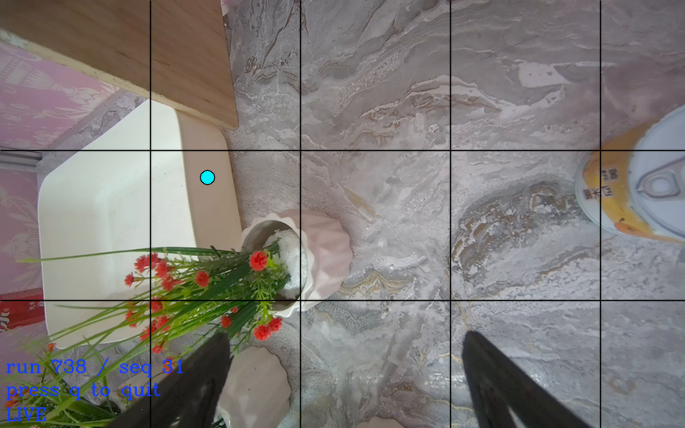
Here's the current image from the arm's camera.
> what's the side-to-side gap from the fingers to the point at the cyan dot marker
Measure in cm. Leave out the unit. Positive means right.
-16.4
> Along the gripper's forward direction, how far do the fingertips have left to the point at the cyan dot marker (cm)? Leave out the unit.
20.8
